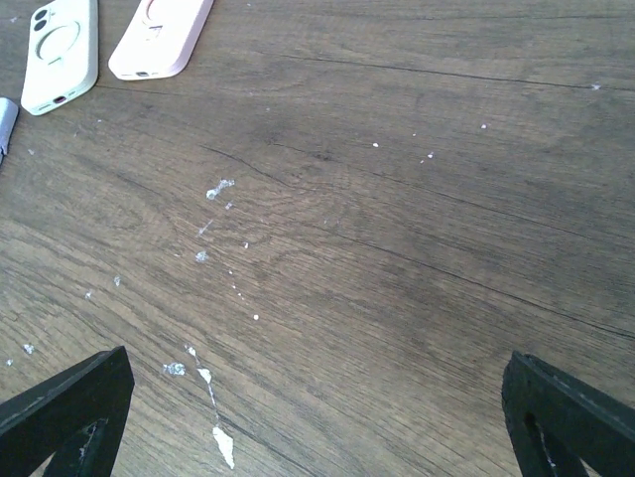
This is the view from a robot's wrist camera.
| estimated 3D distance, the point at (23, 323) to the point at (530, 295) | 31.5 centimetres. |
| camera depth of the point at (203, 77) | 30.5 centimetres. |
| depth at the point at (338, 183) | 22.9 centimetres. |
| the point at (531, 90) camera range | 21.4 centimetres. |
